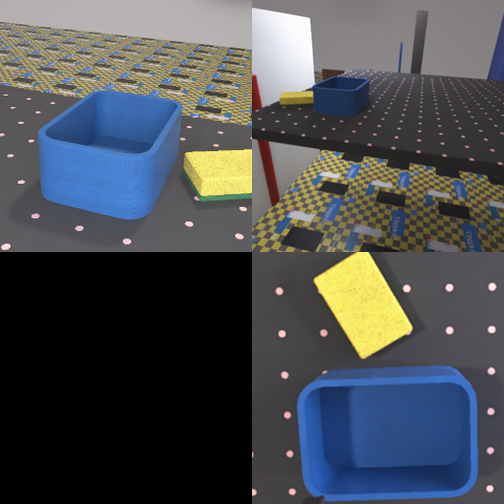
In three-dimensional space, how far apart are the sponge at pixel (x=363, y=304) and the bin at pixel (x=388, y=433)? Answer: 0.156 m
Does the sponge at pixel (x=363, y=304) fall at a range of less than 0.2 m from the camera? Answer: nope
What is the true 3D distance from pixel (x=473, y=258) to pixel (x=278, y=296)? Answer: 0.226 m
please estimate depth for pixel (x=421, y=306) Answer: 0.430 m
Tell me the distance from the viewpoint to the bin at pixel (x=388, y=433). Answer: 0.456 m
